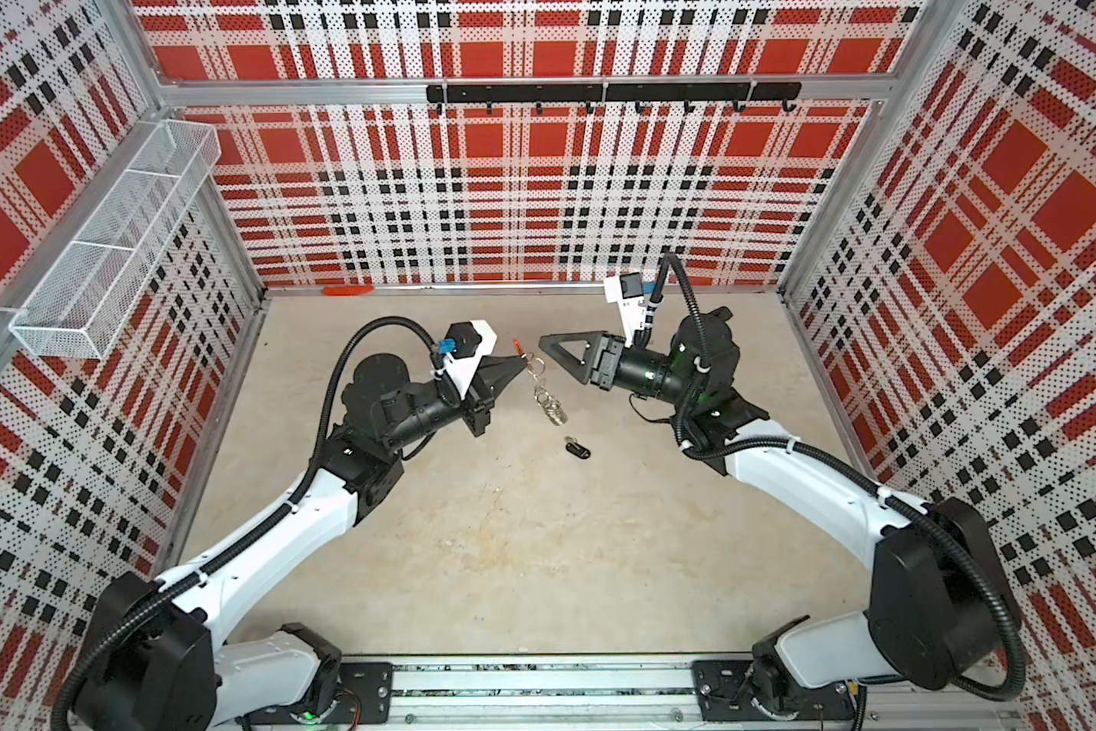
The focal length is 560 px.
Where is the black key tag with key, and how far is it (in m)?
(573, 446), 0.989 m
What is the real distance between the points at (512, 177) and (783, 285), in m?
0.66
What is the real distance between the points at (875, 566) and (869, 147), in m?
0.82
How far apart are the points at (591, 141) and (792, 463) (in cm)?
69.3
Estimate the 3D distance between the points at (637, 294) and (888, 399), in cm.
59.9
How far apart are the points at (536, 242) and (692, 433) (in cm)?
68.9
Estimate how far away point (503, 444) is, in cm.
100.2
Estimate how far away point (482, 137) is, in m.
1.02
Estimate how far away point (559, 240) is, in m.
1.22
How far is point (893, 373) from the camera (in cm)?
95.8
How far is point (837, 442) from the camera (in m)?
1.00
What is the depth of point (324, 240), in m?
1.20
